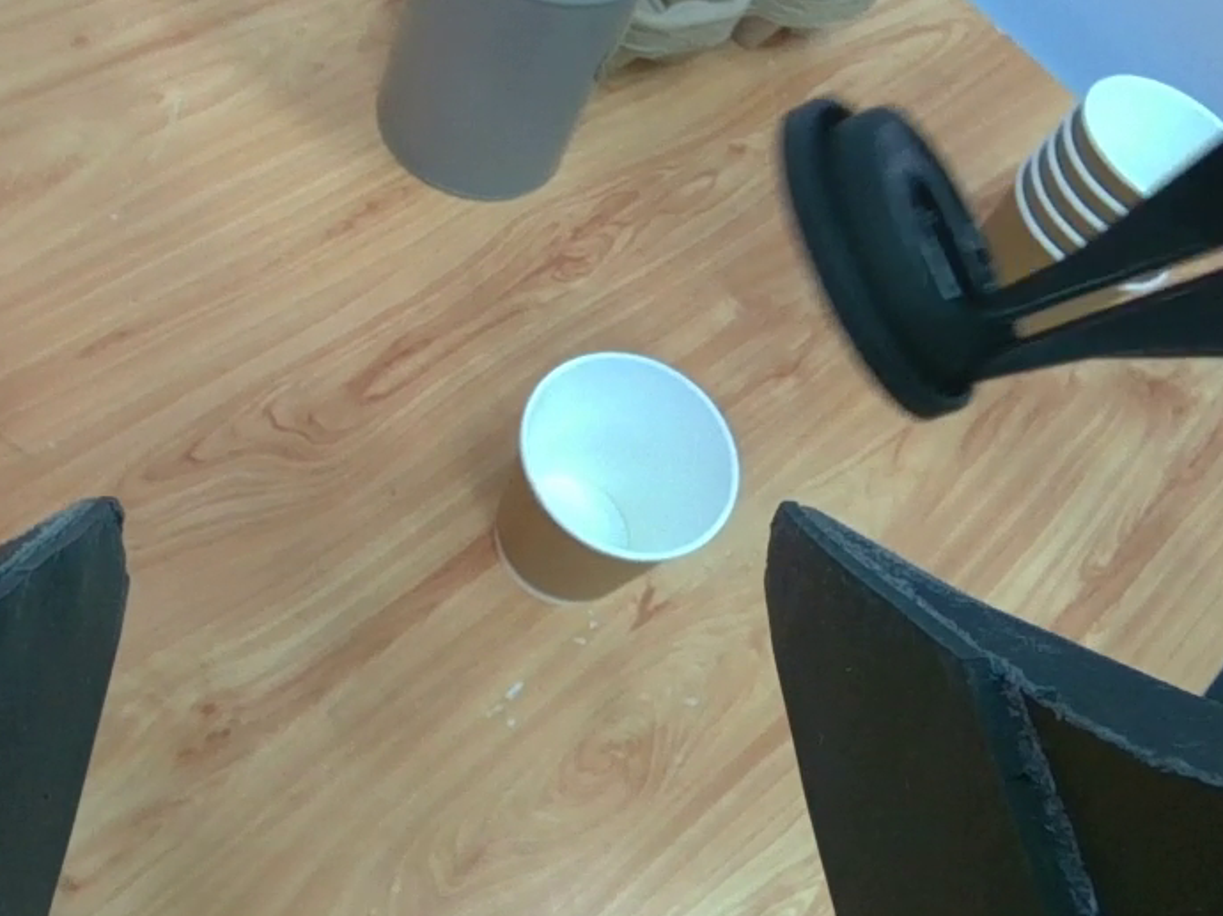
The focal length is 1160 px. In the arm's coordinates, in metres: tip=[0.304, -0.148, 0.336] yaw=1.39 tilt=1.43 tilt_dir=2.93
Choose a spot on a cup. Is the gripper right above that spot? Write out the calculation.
Cup: pixel (626, 468)
Where the gripper would land: (273, 901)
Error right in the picture ≈ 0.137 m
Error up in the picture ≈ 0.177 m
Picture right, in the arm's axes = (cos(yaw), sin(yaw)) = (cos(1.39), sin(1.39)) = (0.180, 0.984)
Picture up, in the arm's axes = (-sin(yaw), cos(yaw)) = (-0.984, 0.180)
Move = error right × picture right + error up × picture up = 0.137 × (0.180, 0.984) + 0.177 × (-0.984, 0.180) = (-0.150, 0.167) m
Goal = tip + move = (0.304, -0.148) + (-0.150, 0.167) = (0.154, 0.019) m
Distance to move = √((-0.150)² + 0.167²) = 0.224 m
Lined up (within 0.02 m)? 0.224 ≥ 0.02, so no
